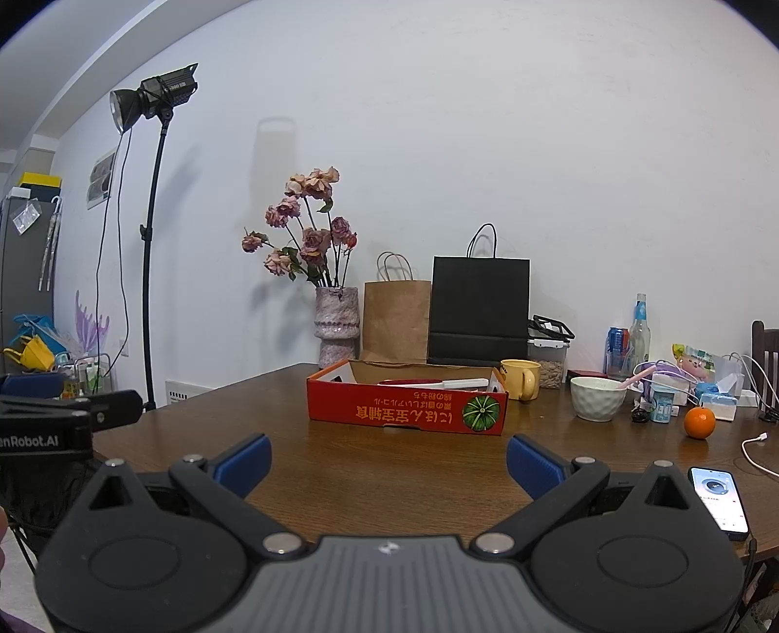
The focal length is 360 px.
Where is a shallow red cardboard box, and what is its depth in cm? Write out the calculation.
Pixel: (344, 392)
Endpoints: (306, 391), (506, 402)
Size in pixels = √((506 − 306)² + (402 − 391)²) = 200 px
Actual size ≈ 32.5 cm
Distance from the camera = focal length × actual size ÷ size in pixels = 360 × 32.5 ÷ 200 = 58.5 cm
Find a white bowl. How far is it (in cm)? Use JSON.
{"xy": [596, 399], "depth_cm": 58.5}
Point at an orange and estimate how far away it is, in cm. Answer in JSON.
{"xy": [699, 420], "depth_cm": 45.4}
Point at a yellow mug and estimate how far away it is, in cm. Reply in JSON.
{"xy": [520, 374], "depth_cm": 75.1}
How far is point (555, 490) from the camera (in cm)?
7.2
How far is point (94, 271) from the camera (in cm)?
157.1
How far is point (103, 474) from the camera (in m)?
0.06
